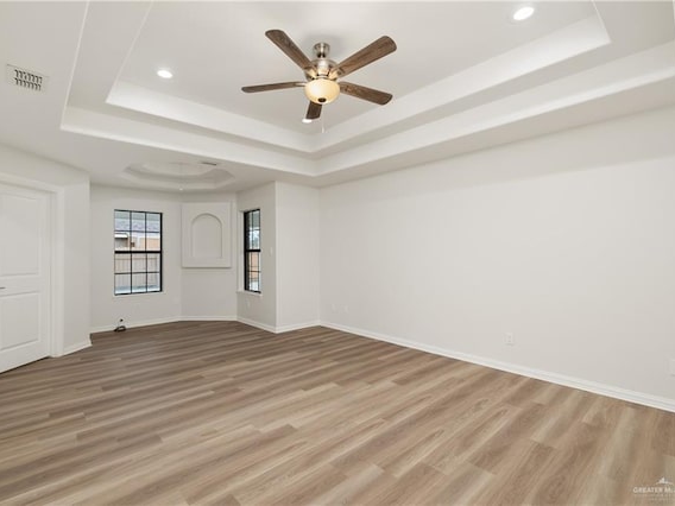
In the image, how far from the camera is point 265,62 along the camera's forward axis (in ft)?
9.85

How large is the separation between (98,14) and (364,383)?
352cm

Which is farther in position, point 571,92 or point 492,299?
point 492,299

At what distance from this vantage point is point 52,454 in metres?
2.21

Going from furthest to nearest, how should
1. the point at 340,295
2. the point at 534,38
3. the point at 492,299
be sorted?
1. the point at 340,295
2. the point at 492,299
3. the point at 534,38

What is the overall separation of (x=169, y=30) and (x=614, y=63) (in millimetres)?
3341

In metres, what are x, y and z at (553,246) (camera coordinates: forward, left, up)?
(3.64, -2.15, 0.07)

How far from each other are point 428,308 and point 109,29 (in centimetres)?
424

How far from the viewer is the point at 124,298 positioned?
6040 mm

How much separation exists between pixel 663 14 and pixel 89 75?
157 inches

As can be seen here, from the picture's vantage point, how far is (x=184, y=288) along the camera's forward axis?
6.80 meters

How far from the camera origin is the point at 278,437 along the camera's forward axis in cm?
247

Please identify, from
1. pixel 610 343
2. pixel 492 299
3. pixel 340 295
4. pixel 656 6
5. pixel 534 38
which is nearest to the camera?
pixel 656 6

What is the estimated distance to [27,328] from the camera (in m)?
3.99

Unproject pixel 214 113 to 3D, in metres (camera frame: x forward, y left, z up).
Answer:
(3.92, 1.39, 1.57)

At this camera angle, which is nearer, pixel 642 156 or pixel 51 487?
pixel 51 487

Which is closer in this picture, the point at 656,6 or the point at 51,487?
the point at 51,487

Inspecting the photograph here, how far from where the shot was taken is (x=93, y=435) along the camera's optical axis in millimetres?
2455

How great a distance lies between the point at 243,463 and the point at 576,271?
336cm

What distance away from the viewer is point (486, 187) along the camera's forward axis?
4150mm

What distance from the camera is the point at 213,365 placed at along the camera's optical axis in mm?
4059

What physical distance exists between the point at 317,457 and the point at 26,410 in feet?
8.33

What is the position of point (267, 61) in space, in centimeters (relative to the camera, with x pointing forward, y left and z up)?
(299, 60, 164)
